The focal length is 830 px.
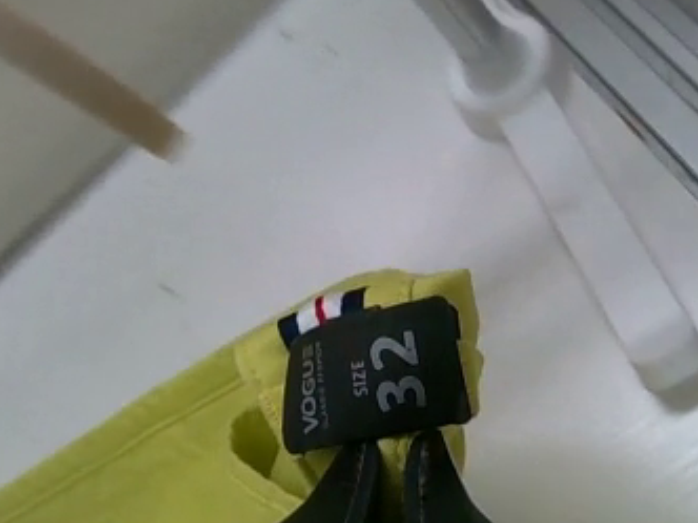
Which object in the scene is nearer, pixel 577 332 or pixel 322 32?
pixel 577 332

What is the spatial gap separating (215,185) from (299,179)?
0.216 ft

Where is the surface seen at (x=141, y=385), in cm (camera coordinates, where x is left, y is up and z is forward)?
(12.2, -7.4, 50.1)

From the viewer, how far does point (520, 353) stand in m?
0.38

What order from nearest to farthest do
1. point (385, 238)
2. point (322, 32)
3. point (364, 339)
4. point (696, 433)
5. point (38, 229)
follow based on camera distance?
point (364, 339), point (696, 433), point (385, 238), point (322, 32), point (38, 229)

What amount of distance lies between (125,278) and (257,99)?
0.462 feet

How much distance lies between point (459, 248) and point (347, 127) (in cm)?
11.5

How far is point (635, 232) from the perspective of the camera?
0.35 meters

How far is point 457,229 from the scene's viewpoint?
0.42m

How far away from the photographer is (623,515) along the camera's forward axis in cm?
32.4

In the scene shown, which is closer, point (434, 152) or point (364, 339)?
point (364, 339)

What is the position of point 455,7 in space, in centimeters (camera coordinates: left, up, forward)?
(-4.6, 10.9, 36.5)

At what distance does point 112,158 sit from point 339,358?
1.708 ft

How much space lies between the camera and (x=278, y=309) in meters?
0.47

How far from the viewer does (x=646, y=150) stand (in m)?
0.38

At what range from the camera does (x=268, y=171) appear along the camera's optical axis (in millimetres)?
511

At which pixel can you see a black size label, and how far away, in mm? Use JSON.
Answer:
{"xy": [379, 374], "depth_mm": 124}

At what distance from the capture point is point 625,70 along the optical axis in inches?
16.41
